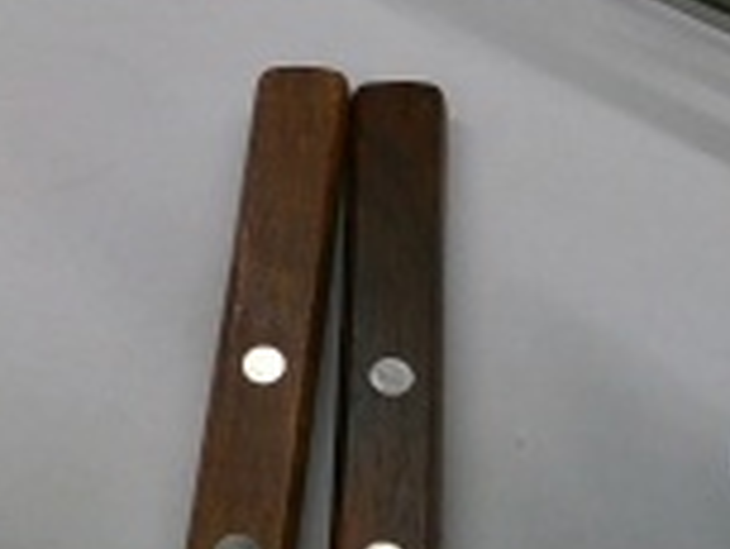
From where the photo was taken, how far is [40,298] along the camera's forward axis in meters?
0.161

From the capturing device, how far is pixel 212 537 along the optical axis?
0.427 ft

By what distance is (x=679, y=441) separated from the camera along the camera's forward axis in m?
0.153

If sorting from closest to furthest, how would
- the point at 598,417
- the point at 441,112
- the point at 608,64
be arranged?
the point at 598,417, the point at 441,112, the point at 608,64

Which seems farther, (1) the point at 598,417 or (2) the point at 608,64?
(2) the point at 608,64

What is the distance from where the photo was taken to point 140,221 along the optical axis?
0.563ft

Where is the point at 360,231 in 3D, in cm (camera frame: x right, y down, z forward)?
(-0.1, -0.7, 15.9)

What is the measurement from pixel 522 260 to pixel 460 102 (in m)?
0.036

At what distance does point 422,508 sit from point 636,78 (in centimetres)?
9.9

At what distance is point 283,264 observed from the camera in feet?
0.502

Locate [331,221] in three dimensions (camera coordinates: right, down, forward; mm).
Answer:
(-5, -8, 160)

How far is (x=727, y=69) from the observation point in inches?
7.85

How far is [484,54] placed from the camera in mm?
200

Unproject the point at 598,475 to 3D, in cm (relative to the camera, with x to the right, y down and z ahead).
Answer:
(3.0, 2.6, 14.9)

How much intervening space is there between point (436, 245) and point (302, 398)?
32 millimetres

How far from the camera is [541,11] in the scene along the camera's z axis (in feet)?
0.683

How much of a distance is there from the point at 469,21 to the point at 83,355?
0.101 m

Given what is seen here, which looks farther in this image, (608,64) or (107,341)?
(608,64)

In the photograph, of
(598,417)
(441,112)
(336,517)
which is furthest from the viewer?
(441,112)

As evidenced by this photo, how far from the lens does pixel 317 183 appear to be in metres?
0.162

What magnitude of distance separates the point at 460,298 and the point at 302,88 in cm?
4.3

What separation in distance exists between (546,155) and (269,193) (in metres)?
0.052
